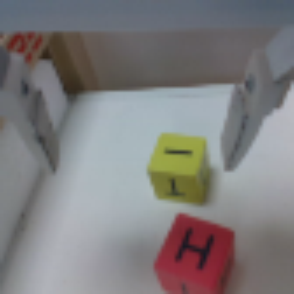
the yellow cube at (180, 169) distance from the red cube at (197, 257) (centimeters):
5.9
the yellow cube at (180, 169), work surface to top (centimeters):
3.8
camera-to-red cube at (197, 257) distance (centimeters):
20.1
